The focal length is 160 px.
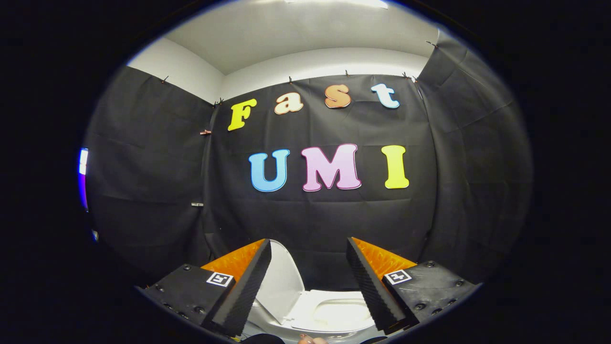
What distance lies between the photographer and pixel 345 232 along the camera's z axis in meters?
0.90

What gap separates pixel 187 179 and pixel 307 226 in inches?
41.85

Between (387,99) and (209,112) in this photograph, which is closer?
(387,99)

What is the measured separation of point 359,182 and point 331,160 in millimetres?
240

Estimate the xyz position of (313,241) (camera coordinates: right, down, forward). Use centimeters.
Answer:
(2.4, 47.2, 93.7)

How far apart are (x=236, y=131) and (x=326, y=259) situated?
1.34 m

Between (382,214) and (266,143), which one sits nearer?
(382,214)

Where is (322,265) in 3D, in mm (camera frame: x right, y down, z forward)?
(84, 674, 905)

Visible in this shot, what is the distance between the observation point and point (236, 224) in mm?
1084

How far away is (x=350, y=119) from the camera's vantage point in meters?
1.04

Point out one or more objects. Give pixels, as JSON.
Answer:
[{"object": "white ceiling", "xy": [296, 34]}, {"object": "white toilet", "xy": [334, 312]}]

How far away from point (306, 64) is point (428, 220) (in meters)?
2.02

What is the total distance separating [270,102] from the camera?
120.4 centimetres

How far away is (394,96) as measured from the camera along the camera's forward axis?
3.359ft

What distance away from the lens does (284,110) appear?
1.15 meters

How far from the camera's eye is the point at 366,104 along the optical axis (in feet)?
3.44

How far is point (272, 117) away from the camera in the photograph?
1154mm

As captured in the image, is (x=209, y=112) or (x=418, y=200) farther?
(x=209, y=112)
